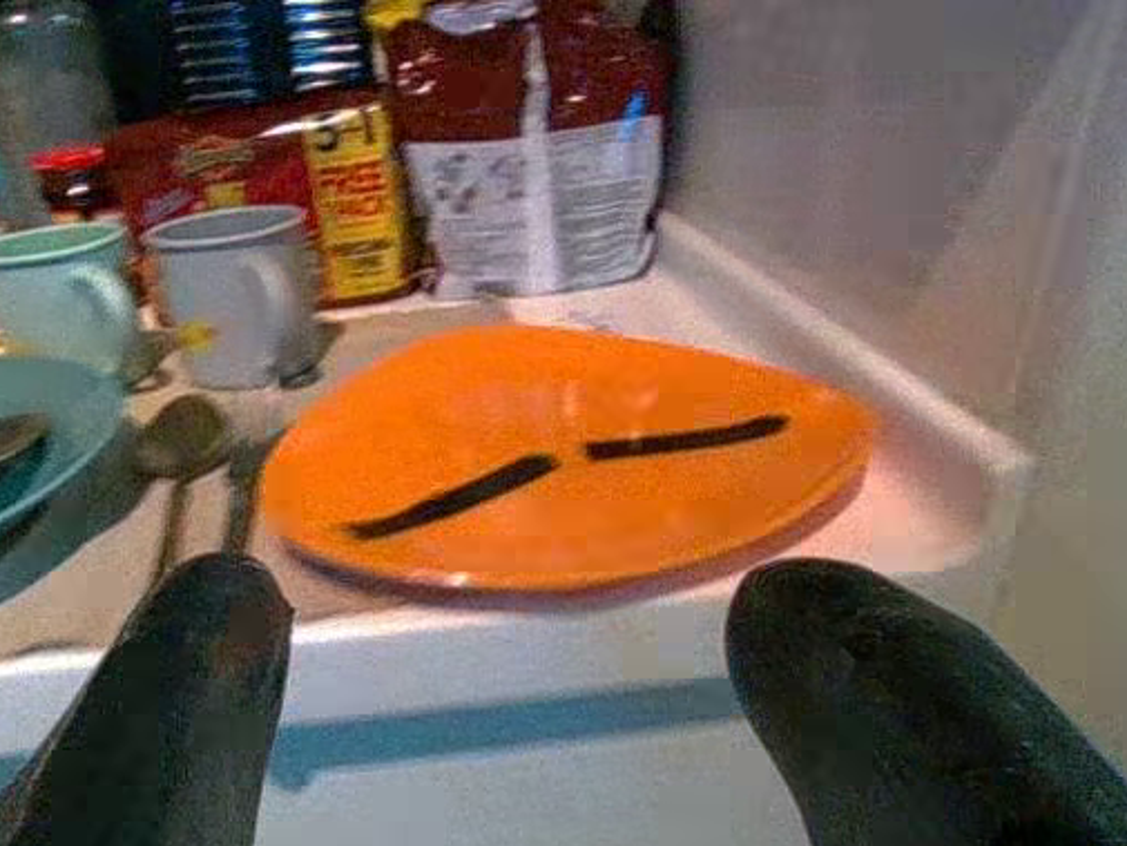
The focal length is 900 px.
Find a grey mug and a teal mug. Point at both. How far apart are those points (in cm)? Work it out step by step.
Grey mug: at (237, 280), depth ≈ 42.9 cm
Teal mug: at (65, 289), depth ≈ 43.6 cm
Offset across the image ≈ 8.5 cm
Depth offset = 43.6 - 42.9 = 0.7 cm
Distance = √(offset across the image² + depth offset²) = √(8.5² + 0.7²) = 8.5 cm
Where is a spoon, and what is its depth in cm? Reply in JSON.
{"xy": [177, 438], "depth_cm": 38.9}
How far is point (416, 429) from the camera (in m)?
0.37
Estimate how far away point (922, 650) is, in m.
0.07
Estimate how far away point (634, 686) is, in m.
0.28
